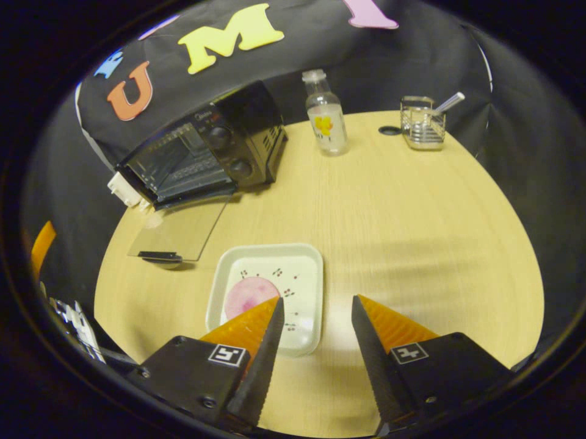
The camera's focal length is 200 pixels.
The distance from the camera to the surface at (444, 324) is 0.122 m.
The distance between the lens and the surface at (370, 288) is 0.182 m.
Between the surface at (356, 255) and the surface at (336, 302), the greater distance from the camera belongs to the surface at (356, 255).
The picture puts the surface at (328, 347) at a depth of 0.156 m.
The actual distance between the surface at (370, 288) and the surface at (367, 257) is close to 0.042 m.
